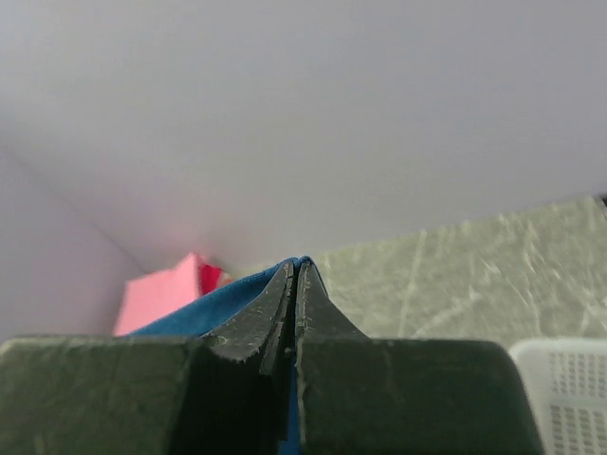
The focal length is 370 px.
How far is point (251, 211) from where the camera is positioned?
0.90 m

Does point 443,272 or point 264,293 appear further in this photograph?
point 443,272

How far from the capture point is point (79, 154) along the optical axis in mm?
847

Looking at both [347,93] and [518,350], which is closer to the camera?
[518,350]

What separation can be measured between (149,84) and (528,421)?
795 mm

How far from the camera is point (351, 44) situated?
1.961ft

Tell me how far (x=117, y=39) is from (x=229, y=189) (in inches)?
13.99

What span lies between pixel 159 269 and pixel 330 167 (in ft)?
2.17

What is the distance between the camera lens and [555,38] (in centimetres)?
54.9

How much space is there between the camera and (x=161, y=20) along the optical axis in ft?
2.02

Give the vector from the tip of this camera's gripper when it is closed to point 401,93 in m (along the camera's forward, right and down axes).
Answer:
(0.492, 0.161, -0.247)

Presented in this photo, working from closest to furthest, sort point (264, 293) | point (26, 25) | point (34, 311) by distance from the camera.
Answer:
1. point (264, 293)
2. point (26, 25)
3. point (34, 311)

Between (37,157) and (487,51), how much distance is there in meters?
0.97

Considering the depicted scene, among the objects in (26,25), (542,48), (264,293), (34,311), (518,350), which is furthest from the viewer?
(34,311)

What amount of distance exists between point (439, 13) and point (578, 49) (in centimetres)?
21.6

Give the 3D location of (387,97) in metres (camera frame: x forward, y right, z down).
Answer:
(0.651, 0.133, -0.225)

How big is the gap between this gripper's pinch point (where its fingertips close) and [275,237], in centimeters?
80.1

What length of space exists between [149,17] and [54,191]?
0.57m

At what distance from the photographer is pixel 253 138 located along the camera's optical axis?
0.75m

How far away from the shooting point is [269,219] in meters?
0.91

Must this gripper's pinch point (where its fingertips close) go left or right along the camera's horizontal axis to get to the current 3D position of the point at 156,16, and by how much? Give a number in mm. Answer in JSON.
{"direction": "left", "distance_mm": 251}

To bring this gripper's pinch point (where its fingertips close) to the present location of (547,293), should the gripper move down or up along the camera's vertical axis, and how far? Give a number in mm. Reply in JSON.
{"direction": "down", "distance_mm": 97}

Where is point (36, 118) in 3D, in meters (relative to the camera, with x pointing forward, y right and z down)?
(0.793, -0.591, -0.232)

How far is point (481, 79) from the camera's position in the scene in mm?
605

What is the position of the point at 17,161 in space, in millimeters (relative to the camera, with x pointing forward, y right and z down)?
(878, -699, -152)

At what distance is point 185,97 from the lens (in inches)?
27.88

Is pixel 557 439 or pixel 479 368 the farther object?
pixel 557 439
